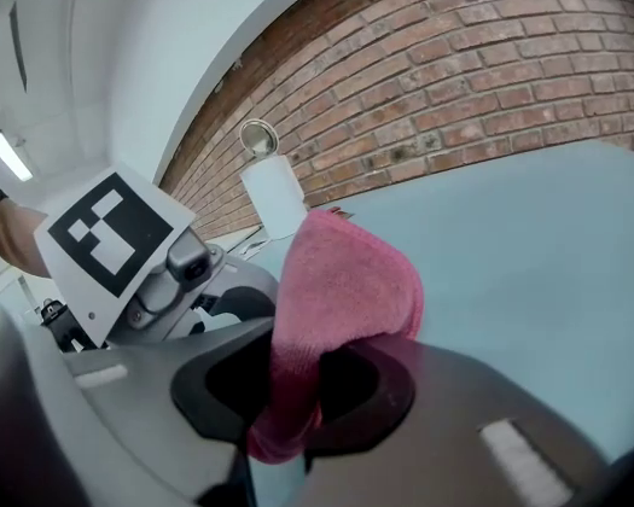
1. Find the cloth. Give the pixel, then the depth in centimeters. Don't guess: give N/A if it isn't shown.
(343, 289), 9.1 centimeters
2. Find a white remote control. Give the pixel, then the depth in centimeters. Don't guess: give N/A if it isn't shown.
N/A
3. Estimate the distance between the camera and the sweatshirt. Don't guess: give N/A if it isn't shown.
N/A
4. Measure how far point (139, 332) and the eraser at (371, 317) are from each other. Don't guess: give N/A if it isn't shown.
N/A
